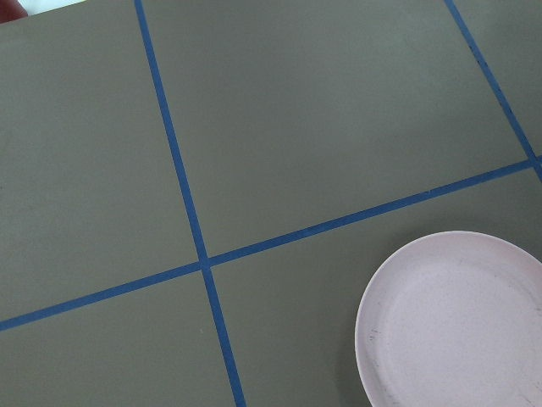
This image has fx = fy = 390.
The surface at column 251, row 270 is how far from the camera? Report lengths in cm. Estimated at 43.5 centimeters.
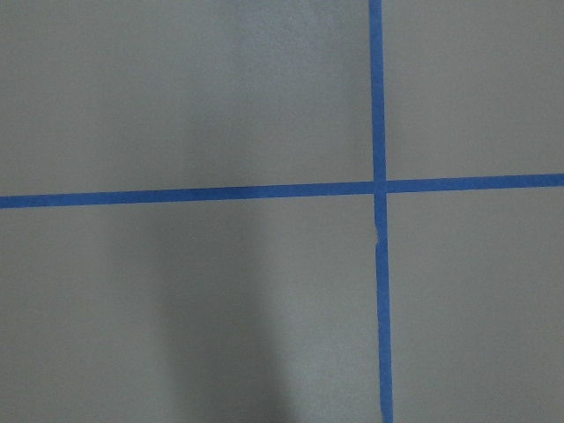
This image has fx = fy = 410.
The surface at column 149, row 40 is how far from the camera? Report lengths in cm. Estimated at 32.3 centimeters.
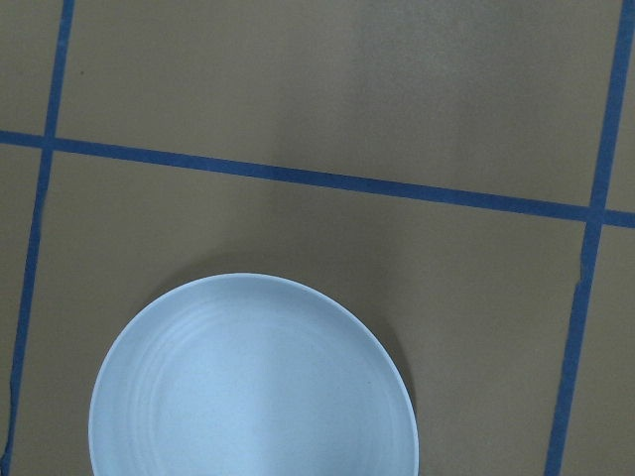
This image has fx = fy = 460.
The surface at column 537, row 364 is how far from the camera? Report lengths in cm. Estimated at 30.4 centimeters.
